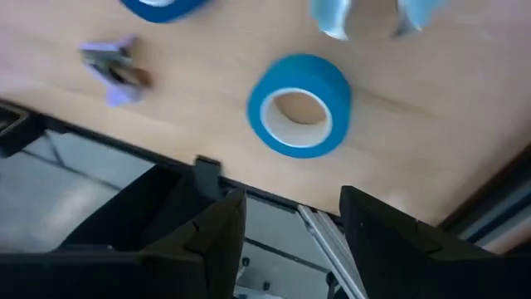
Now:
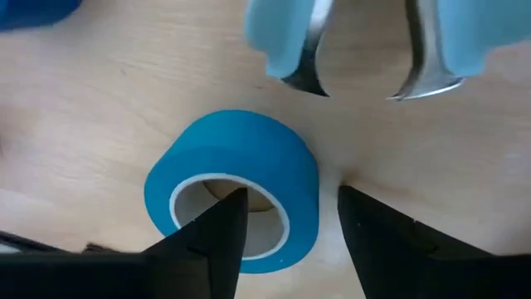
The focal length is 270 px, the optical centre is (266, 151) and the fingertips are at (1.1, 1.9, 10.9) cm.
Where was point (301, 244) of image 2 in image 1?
[336, 138]
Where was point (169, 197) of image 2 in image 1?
[261, 105]
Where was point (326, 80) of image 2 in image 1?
[351, 30]
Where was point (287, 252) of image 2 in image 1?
[327, 143]
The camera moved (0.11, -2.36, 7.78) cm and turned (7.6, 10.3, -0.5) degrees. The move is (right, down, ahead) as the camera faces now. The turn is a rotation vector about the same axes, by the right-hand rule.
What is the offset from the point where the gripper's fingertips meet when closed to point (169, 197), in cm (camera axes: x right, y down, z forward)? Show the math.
Match in image 1: (261, 105)
Lens distortion: small
With the camera's turn undone = (261, 105) rotated by (-7.6, -10.3, 0.5) degrees = (212, 141)
Disparity in y = 141 - 197 = -56 px
Pixels from centre = 141 - 151 = -10 px
Depth = (focal length × move down - pixels from centre × move ahead) / disparity = (270 × (-2.36) - (-10) × 7.78) / (-56) = (-637.2 - (-77.8)) / (-56) = -559.4 / (-56) = 10.0 cm
Right of the camera = (x - centre x) × depth / focal length = (169 - 266) × 10.0 / 270 = -3.6 cm
Down from the camera = (y - centre y) × depth / focal length = (197 - 151) × 10.0 / 270 = 1.7 cm
Offset = (right, down, depth) - fingertips = (-3.6, 1.7, 10.0) - (1.1, 1.9, 10.9) = (-4.7, -0.2, -0.9) cm
Would closing now pinch that exact spot? maybe
